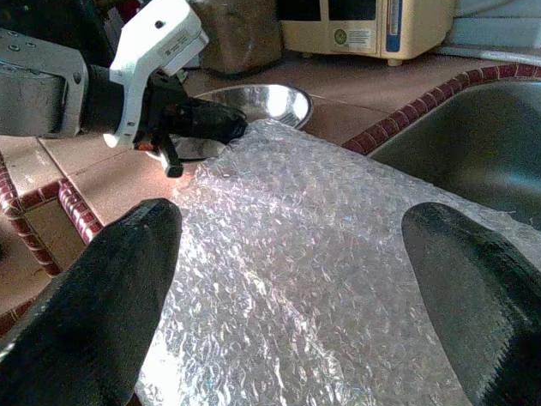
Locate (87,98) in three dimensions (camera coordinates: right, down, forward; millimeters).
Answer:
(-124, -71, 230)

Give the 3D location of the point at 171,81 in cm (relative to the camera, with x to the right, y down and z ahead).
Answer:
(-7.6, -9.3, 26.0)

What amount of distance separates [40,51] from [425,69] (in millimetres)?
414

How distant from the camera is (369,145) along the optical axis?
0.322 m

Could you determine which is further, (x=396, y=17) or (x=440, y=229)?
(x=396, y=17)

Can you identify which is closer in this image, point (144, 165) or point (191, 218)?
point (191, 218)

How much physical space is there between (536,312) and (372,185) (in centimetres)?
13.9

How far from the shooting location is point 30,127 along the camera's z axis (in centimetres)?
21.7

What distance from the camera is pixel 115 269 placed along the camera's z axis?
0.065 m

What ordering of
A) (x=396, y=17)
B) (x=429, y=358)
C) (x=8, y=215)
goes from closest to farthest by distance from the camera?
(x=429, y=358) → (x=8, y=215) → (x=396, y=17)

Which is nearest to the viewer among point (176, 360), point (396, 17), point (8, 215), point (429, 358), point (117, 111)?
point (429, 358)

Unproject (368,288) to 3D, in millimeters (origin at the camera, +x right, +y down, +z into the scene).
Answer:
(43, 38, 151)

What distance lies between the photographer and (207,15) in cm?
48.8

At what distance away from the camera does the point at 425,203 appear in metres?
0.095

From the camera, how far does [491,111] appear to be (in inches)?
16.20

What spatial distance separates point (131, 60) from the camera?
22.8 cm

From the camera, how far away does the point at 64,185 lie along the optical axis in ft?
1.117

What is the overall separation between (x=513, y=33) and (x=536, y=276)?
0.531 meters

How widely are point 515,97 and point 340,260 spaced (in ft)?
1.237

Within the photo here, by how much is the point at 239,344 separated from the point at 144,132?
0.591 feet

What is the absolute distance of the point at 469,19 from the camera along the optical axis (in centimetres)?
47.8

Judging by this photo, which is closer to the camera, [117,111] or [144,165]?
[117,111]

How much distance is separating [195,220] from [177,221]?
12.6 cm
